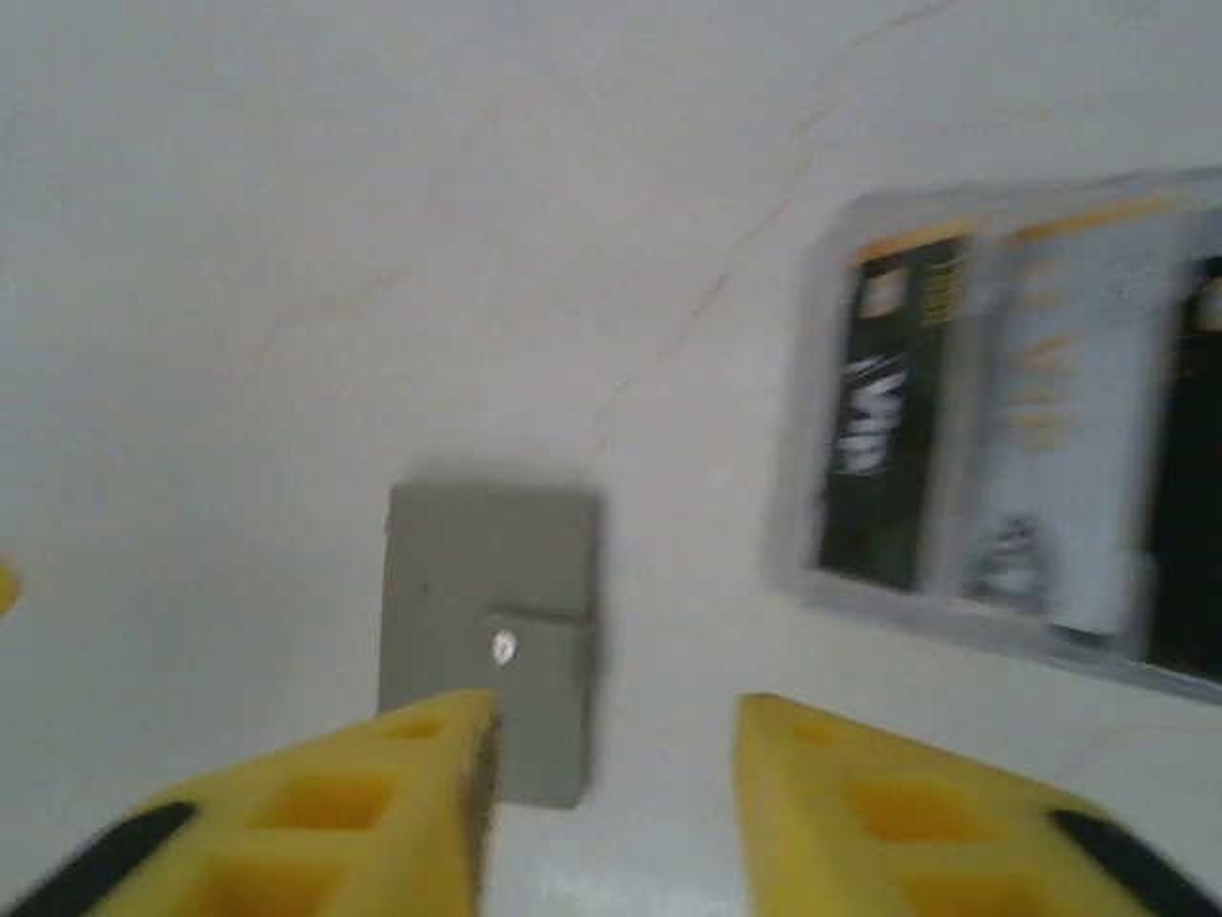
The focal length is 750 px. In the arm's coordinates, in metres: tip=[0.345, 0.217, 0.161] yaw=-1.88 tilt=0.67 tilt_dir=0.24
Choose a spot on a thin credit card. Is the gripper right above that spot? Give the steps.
Thin credit card: pixel (905, 300)
Spot straight below the gripper: (800, 612)
Gap right in the image ≈ 0.033 m
Gap up in the image ≈ 0.082 m
Image right, in the arm's axes = (cos(yaw), sin(yaw)) = (cos(-1.88), sin(-1.88)) = (-0.304, -0.953)
Image up, in the arm's axes = (-sin(yaw), cos(yaw)) = (0.953, -0.304)
Move = gap right * image right + gap up * image up = 0.033 * (-0.304, -0.953) + 0.082 * (0.953, -0.304) = (0.068, -0.056) m
Target = tip + move = (0.345, 0.217) + (0.068, -0.056) = (0.413, 0.161) m
Distance to move = sqrt(0.068^2 + (-0.056)^2) = 0.088 m
Lined up (within 0.02 m)? 0.088 >= 0.02, so no
